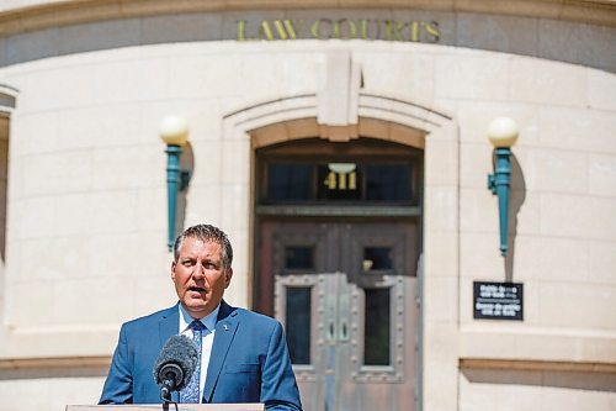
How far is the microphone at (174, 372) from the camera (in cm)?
517.6
